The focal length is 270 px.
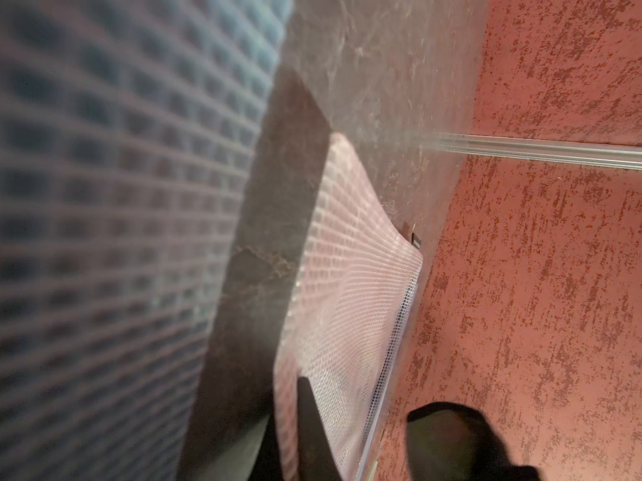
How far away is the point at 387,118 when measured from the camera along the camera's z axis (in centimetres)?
12.0

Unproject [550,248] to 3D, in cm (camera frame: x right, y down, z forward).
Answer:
(50.5, 1.6, 65.3)

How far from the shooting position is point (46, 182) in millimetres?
26

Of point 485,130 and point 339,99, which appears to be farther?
point 485,130

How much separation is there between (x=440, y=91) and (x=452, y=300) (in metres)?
0.598

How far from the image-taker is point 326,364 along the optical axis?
0.408 feet

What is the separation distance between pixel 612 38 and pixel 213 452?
23.07 inches

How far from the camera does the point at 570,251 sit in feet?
2.098

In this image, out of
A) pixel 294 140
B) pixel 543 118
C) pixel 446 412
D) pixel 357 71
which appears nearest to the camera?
pixel 294 140

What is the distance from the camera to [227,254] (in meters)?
0.053

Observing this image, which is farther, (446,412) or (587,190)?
(587,190)

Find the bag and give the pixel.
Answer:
(349, 292)

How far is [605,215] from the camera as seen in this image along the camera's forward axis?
62.7 cm

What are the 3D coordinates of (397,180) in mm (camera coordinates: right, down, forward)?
(45, -34, 167)

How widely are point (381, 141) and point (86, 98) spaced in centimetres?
11.0

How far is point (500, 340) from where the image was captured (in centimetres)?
66.3

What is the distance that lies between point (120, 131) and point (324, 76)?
0.053 meters

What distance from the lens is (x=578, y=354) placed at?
61.3cm
